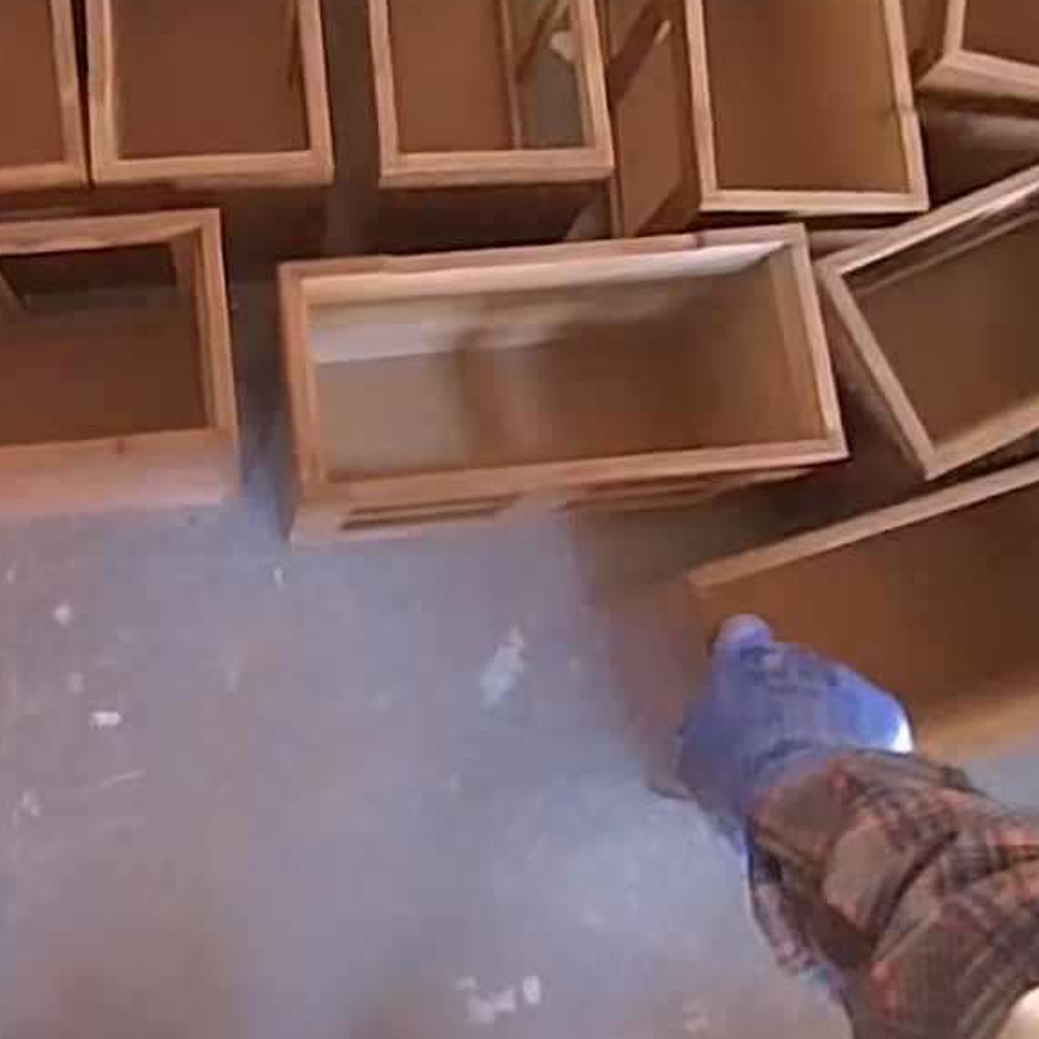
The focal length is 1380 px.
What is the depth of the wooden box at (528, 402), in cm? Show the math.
Endpoints: (284, 406), (828, 348)
True size: about 32.7 cm
Size in the image = sqrt((828 - 284)^2 + (406 - 348)^2) = 547 px
Depth = focal length * true size / size in the image = 1380 * 32.7 / 547 = 82.5 cm
